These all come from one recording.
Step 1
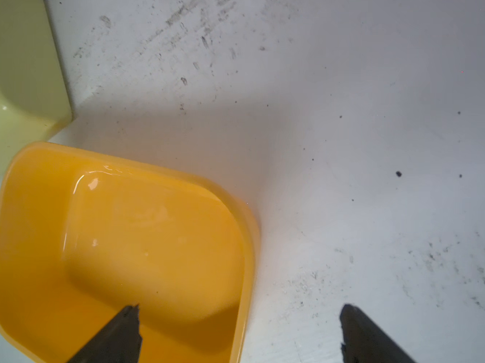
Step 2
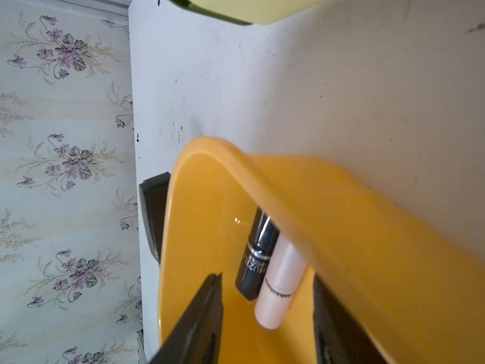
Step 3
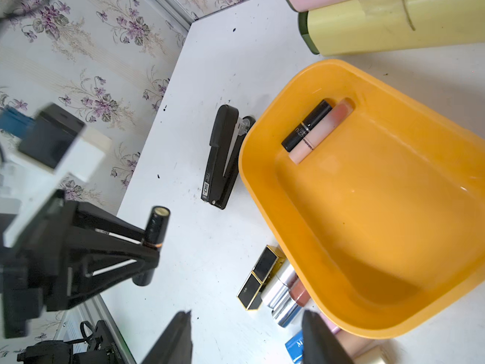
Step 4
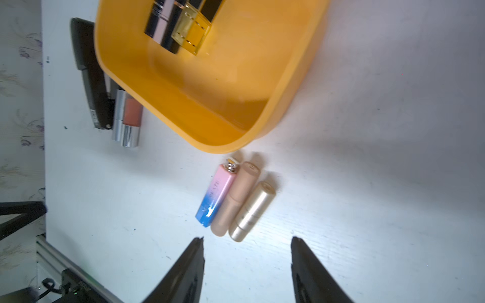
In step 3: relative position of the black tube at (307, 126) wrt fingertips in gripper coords right by 81 millimeters, up by 7 millimeters, forward by 255 millimeters
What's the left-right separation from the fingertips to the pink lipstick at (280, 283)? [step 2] right by 9 millimeters
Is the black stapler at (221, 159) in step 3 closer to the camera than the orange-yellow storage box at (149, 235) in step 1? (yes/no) no
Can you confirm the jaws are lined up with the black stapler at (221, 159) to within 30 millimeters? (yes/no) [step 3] no
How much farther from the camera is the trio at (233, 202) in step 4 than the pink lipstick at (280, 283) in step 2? 45 millimeters
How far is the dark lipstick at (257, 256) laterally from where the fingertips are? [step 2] left by 4 millimeters
